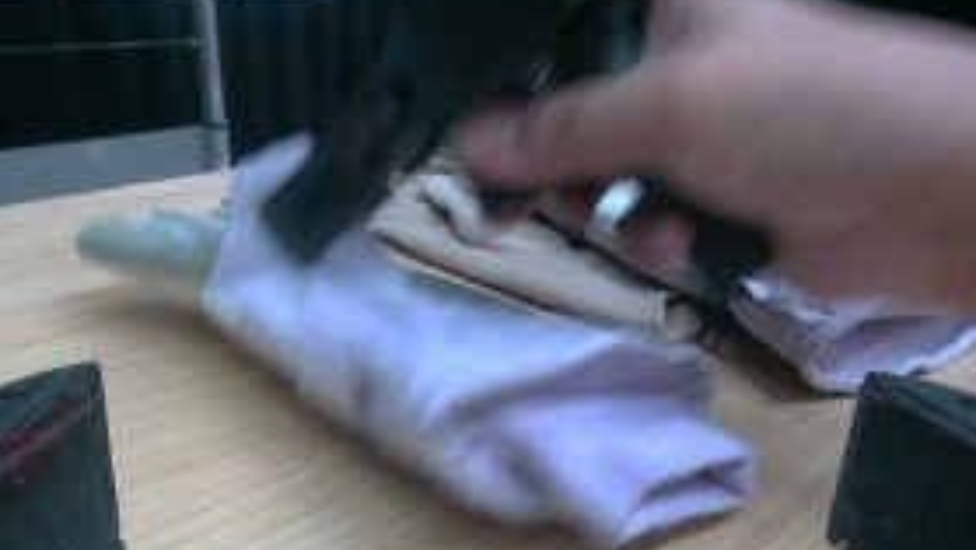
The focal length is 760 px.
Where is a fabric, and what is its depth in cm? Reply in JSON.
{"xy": [540, 411], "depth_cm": 19.6}
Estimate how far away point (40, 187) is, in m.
1.587
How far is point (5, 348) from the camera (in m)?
0.295
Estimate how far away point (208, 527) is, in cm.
20.4
